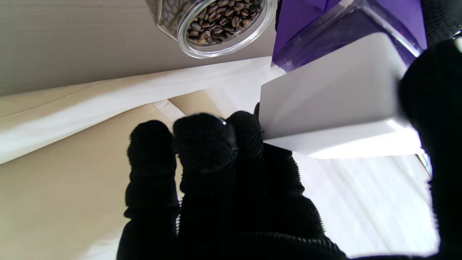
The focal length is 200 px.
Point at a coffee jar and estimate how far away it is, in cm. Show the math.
Location: (214, 26)
Edge pixels: (159, 29), (265, 29)
Size in pixels = 265 - 159 = 106 px
Actual size ≈ 10.1 cm
Distance from the camera = focal length · actual size / size in pixels = 200 · 10.1 / 106 = 19.1 cm
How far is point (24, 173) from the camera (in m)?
0.305
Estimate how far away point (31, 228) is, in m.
0.279
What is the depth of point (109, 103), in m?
0.379
